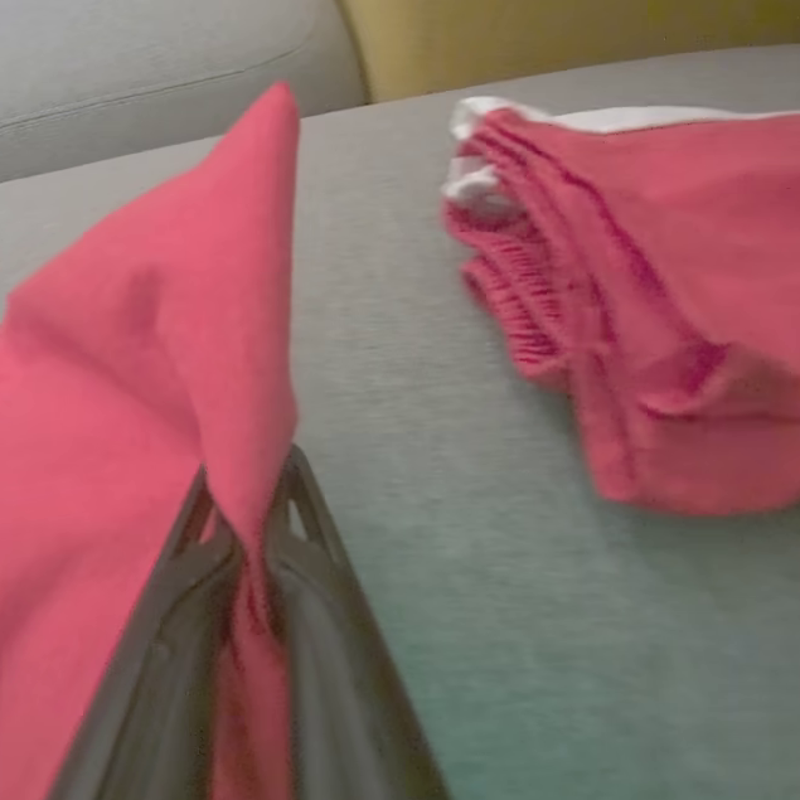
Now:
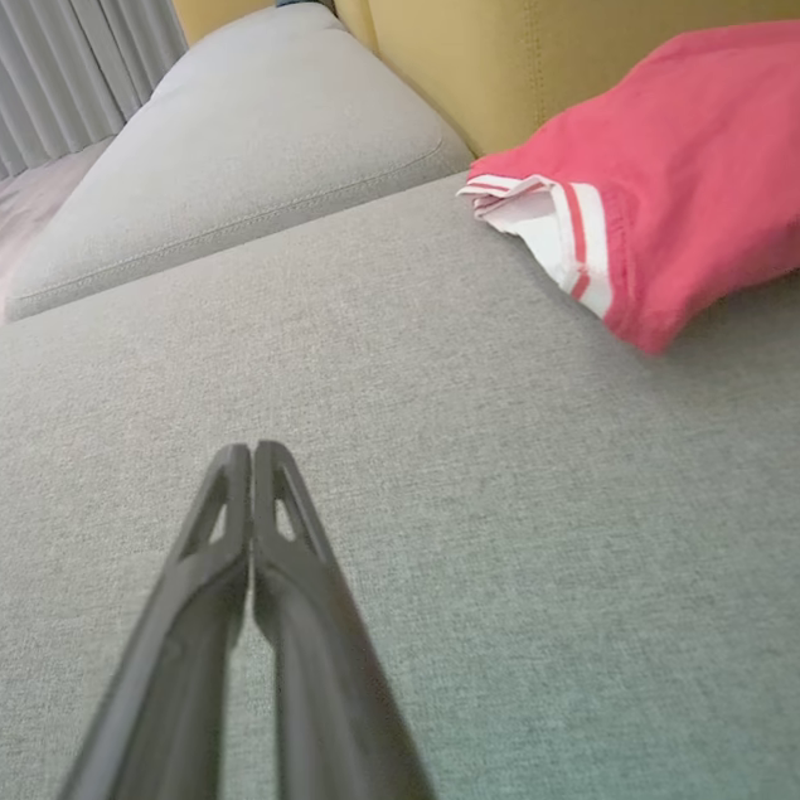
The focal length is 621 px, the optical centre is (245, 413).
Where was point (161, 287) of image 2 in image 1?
out of view
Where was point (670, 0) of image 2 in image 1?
out of view
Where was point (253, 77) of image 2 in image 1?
out of view
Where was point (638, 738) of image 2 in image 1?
out of view
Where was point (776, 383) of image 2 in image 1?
[563, 698]
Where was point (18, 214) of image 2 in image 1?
out of view
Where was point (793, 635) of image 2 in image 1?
out of view
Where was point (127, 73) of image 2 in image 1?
out of view
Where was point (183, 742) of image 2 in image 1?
on the gripper
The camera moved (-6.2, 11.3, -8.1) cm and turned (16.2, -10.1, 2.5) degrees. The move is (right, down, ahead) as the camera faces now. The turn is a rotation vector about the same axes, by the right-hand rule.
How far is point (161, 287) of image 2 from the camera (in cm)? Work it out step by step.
In image 1: out of view, so can't triangulate
Estimated depth ≈ 43.8 cm
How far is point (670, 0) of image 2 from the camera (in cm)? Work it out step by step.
In image 1: out of view, so can't triangulate
Estimated depth ≈ 45.5 cm
